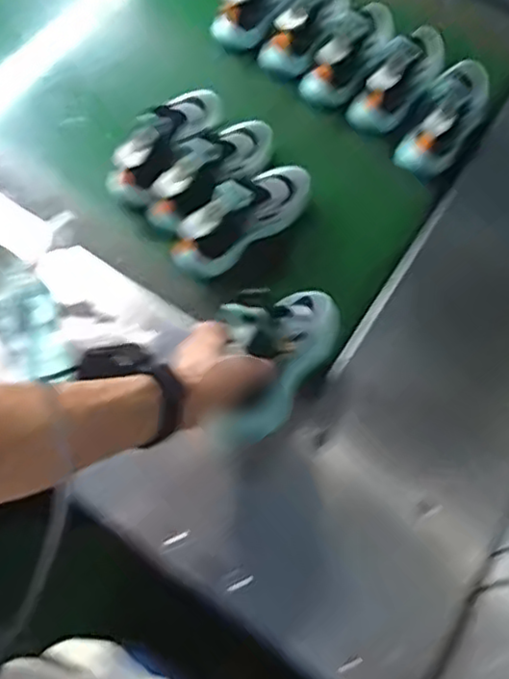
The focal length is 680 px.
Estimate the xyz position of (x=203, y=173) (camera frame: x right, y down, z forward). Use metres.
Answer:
(-0.066, -0.213, 0.857)

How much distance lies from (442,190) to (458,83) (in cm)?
14.8

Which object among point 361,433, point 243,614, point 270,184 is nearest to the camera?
point 243,614

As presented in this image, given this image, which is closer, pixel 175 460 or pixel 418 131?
pixel 175 460

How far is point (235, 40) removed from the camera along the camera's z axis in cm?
105.6

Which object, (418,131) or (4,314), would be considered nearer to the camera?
(4,314)

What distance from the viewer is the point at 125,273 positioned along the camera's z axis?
0.870m

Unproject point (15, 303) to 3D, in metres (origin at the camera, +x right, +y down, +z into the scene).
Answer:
(-0.287, -0.043, 0.802)

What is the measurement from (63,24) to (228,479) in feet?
4.109

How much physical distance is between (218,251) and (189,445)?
0.826 ft

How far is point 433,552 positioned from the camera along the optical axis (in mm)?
752

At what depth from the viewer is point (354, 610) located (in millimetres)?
726

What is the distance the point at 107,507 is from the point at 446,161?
66.3cm

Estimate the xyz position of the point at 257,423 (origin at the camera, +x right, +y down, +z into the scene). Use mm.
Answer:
(2, 83, 679)

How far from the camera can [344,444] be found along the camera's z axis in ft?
2.608

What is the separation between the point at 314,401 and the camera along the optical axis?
807 millimetres

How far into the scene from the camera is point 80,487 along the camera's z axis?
28.73 inches

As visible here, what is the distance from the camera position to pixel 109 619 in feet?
3.645

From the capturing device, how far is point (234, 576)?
732 mm

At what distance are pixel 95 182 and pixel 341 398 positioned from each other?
45.8 centimetres

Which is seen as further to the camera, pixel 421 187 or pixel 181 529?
pixel 421 187

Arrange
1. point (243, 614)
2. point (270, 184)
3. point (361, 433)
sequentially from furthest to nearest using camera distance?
point (270, 184)
point (361, 433)
point (243, 614)

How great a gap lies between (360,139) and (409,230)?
0.657ft
